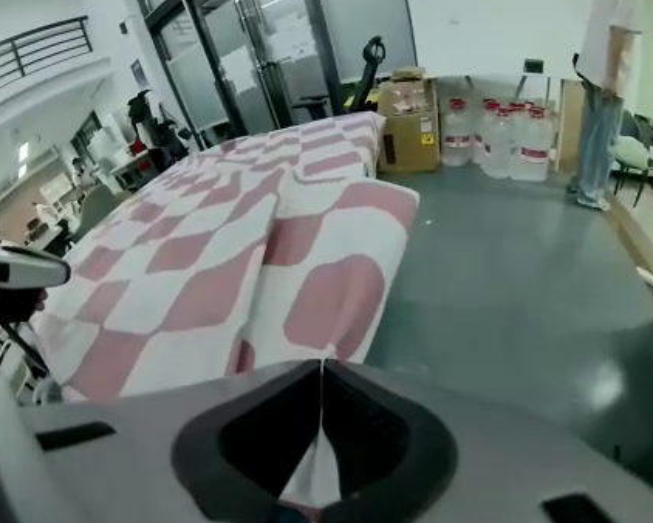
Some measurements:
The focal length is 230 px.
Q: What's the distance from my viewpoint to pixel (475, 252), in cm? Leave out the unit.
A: 107.0
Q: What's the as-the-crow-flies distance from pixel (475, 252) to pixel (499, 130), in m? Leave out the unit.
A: 1.026
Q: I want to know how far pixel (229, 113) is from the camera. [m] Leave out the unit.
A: 2.836
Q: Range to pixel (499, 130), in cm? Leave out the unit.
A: 129.2
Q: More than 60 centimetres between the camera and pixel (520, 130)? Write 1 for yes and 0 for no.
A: 1
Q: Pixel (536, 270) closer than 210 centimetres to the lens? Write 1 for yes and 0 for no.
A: 1
